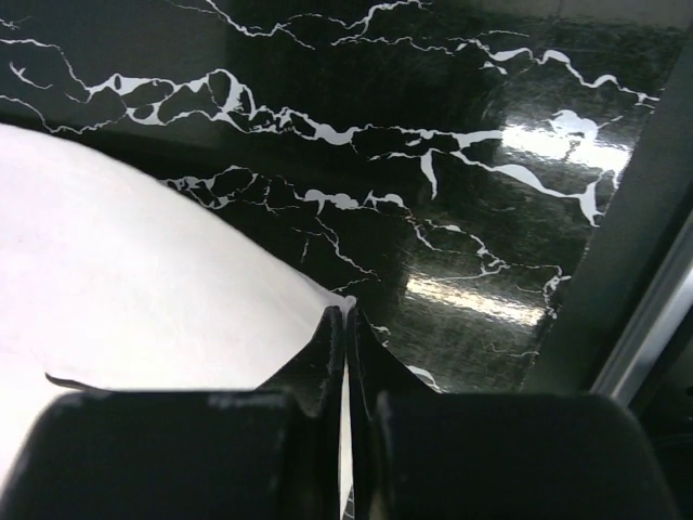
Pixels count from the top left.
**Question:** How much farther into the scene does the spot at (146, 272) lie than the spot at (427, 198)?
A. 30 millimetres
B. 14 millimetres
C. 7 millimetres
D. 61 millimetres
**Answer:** D. 61 millimetres

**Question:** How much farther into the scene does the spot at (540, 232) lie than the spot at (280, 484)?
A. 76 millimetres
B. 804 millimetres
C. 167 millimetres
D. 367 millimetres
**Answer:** C. 167 millimetres

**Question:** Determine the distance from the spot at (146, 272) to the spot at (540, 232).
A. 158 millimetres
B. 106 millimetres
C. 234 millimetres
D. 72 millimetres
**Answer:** C. 234 millimetres

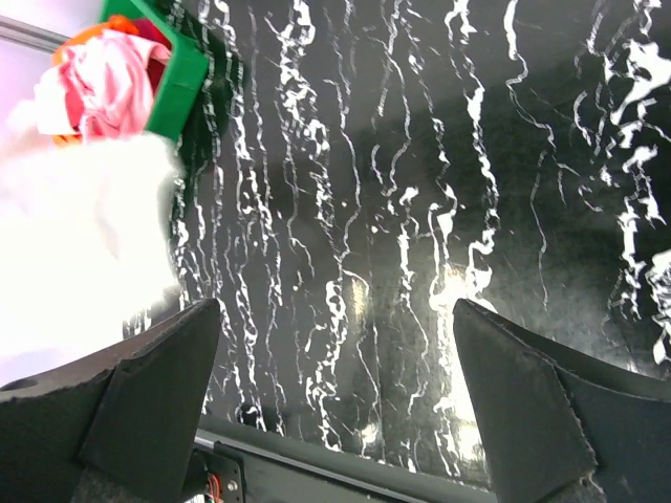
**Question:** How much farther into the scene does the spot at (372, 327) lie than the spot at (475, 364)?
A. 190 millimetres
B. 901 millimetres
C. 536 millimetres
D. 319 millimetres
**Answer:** D. 319 millimetres

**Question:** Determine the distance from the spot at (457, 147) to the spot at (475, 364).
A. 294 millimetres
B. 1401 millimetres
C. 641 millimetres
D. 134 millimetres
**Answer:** A. 294 millimetres

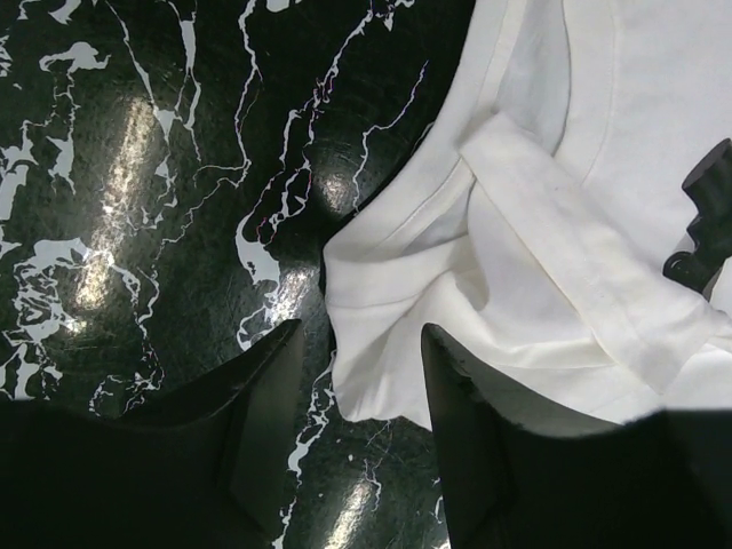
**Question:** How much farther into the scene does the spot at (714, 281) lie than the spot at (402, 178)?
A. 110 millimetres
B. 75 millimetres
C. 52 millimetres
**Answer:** B. 75 millimetres

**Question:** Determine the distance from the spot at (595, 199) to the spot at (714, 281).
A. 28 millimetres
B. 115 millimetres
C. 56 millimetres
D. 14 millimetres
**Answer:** B. 115 millimetres

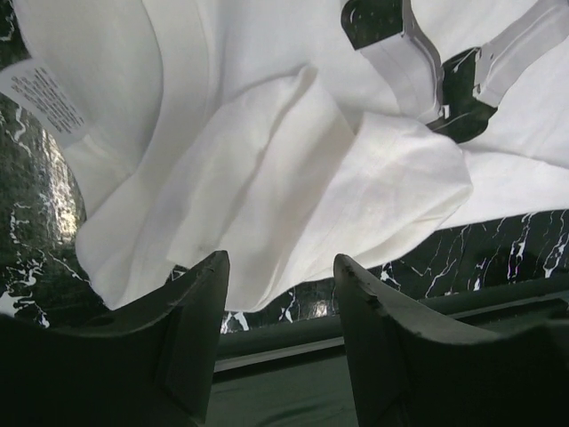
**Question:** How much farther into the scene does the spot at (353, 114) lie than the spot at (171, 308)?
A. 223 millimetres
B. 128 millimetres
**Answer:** B. 128 millimetres

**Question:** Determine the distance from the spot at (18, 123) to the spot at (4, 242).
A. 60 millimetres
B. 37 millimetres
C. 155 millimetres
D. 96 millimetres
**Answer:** A. 60 millimetres

